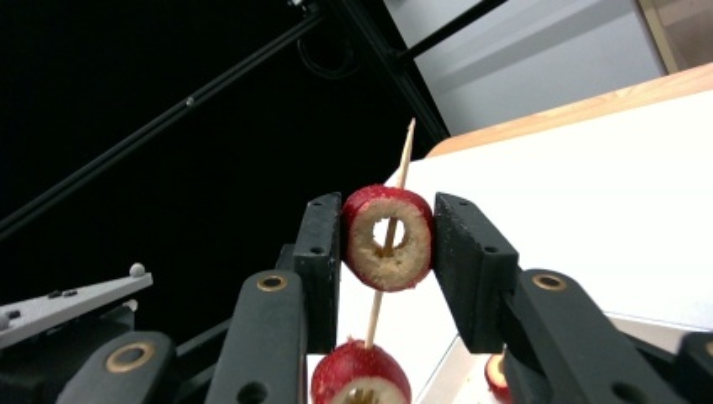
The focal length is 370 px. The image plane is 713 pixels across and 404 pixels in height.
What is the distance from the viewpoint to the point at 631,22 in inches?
46.01

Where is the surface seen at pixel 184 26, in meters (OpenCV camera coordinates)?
(-0.542, -0.554, 1.146)

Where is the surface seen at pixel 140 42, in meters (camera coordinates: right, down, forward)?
(-0.644, -0.474, 1.084)

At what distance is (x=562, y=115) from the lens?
457 millimetres

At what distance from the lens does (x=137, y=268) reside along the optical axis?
6.13 inches

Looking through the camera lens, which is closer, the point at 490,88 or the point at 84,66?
the point at 84,66

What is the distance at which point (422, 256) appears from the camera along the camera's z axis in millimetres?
92

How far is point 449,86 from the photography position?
1.704 m

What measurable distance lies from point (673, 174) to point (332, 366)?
270mm

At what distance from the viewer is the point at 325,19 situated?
138.3cm

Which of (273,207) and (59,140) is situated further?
(273,207)

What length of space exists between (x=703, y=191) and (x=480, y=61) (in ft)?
4.873

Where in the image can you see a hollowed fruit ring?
[387,236]

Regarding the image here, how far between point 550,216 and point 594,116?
18.9 centimetres

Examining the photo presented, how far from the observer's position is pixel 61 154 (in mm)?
981

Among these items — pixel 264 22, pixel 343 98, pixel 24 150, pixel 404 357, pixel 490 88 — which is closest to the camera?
pixel 404 357

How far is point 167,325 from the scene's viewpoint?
1108mm

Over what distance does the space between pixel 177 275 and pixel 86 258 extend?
0.785 feet
